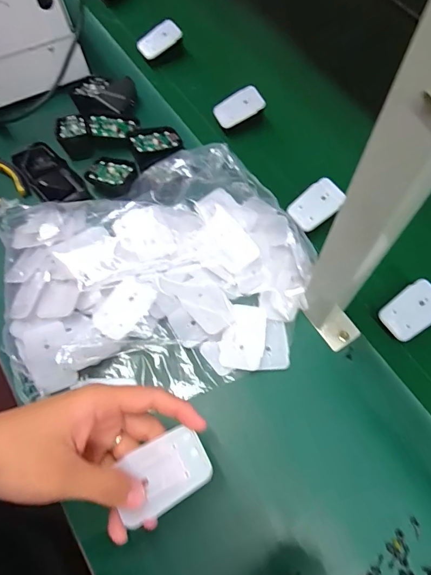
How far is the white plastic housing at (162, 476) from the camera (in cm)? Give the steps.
Opposite edges: (118, 511), (209, 459)
True size: about 7.5 cm
Apparent size = sqrt((209 - 118)^2 + (511 - 459)^2) = 105 px
Focal length: about 390 px
Distance from the camera = focal length * true size / apparent size = 390 * 7.5 / 105 = 27.9 cm
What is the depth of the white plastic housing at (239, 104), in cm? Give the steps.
Opposite edges: (217, 122), (261, 95)
True size: about 7.4 cm
Apparent size = sqrt((261 - 217)^2 + (122 - 95)^2) = 52 px
Distance from the camera = focal length * true size / apparent size = 390 * 7.4 / 52 = 55.5 cm
